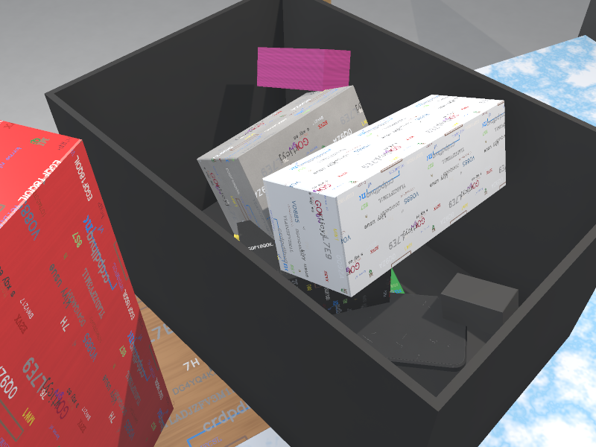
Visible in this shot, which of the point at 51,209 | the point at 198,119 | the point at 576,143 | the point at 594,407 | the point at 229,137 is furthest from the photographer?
the point at 229,137

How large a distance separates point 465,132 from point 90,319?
11.21 inches

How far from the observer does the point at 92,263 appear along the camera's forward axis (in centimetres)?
36.4

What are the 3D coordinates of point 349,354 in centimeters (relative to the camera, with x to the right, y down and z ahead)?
(2.8, 7.2, 34.4)

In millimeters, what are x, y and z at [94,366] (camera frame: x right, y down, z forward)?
(-128, 90, 394)

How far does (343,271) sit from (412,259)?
0.277 meters

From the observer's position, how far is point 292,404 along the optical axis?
46.0 cm

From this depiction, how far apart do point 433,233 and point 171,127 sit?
286 mm

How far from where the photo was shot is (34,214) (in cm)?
30.4

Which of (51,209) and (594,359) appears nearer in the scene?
(51,209)

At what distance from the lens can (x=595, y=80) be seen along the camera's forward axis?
87.3cm

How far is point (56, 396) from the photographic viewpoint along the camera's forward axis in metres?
0.361

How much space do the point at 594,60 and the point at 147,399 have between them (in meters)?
0.784

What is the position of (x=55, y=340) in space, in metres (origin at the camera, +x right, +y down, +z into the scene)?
(-0.134, 0.064, 0.346)

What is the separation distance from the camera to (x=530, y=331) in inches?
15.43

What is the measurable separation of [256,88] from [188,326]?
265 millimetres

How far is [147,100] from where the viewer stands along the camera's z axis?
1.854 ft

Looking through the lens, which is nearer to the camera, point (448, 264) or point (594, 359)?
point (594, 359)

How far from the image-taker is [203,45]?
578mm

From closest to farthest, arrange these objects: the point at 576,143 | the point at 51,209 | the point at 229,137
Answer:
the point at 51,209 < the point at 576,143 < the point at 229,137

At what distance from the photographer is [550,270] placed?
55.5cm

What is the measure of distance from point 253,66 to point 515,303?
0.345m

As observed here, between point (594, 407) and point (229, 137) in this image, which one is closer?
point (594, 407)
